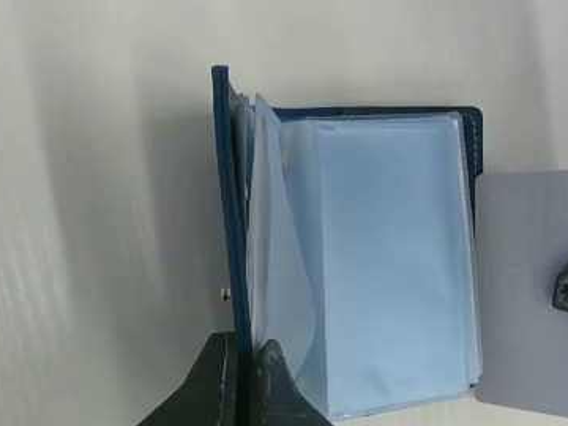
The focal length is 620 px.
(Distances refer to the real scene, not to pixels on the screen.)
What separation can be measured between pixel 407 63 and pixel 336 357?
11.0 centimetres

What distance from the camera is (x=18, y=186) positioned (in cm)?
16.6

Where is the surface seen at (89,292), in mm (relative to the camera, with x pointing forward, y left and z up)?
(173, 56, -23)

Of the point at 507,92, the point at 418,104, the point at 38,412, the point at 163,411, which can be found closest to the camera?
the point at 163,411

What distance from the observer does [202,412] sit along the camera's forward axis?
0.306ft

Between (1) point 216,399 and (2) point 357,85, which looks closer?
(1) point 216,399

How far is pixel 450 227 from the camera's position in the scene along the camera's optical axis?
217 mm

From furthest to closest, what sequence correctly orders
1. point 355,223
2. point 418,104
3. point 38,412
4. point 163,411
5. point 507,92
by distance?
point 507,92 > point 418,104 > point 355,223 > point 38,412 > point 163,411

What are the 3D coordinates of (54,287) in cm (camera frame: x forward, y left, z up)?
(16.8, 6.5, -2.1)

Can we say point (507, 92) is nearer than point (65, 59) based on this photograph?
No

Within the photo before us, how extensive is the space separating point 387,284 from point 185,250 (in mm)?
69

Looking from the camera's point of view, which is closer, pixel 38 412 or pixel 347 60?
pixel 38 412

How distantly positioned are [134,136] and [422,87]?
0.110 meters

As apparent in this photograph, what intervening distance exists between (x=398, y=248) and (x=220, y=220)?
62 millimetres

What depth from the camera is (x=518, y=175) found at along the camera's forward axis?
8.71 inches

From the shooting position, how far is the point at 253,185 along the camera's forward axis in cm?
14.0

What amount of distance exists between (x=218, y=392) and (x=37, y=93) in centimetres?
10.9

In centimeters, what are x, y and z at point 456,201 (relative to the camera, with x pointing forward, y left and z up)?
(22.2, -6.0, 0.4)

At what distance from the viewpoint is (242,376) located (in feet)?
0.411

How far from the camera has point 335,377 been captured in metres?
0.194

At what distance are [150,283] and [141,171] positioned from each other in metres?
0.033

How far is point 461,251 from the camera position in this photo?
222 mm

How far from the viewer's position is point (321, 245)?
0.196 metres
